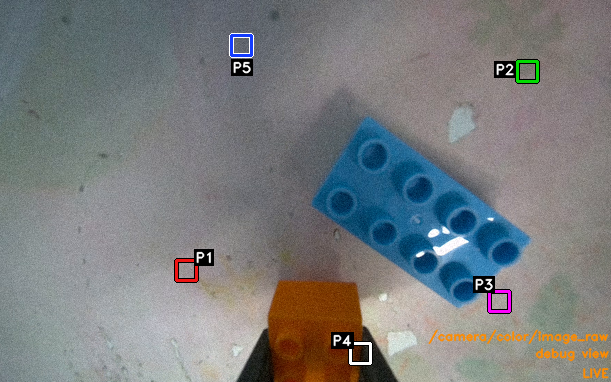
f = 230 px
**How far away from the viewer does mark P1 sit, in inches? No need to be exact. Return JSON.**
{"answer_in": 5}

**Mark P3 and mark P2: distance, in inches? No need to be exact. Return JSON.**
{"answer_in": 3}

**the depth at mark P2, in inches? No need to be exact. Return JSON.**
{"answer_in": 3}

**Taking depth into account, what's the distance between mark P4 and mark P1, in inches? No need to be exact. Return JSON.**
{"answer_in": 3}

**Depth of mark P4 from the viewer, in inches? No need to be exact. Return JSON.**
{"answer_in": 3}

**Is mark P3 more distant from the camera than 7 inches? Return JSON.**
{"answer": false}

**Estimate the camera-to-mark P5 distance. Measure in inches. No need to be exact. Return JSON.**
{"answer_in": 3}

